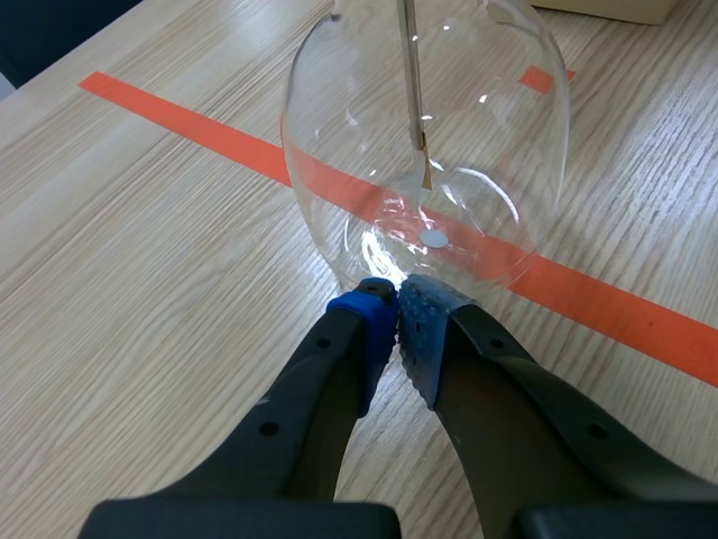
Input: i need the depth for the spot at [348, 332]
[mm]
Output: 94 mm or so.
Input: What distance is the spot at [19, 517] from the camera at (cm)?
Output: Around 16.5 cm.
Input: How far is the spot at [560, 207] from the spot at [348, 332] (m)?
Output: Around 0.132 m.
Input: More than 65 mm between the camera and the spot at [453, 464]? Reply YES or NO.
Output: YES
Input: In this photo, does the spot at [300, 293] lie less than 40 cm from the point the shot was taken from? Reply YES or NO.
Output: YES
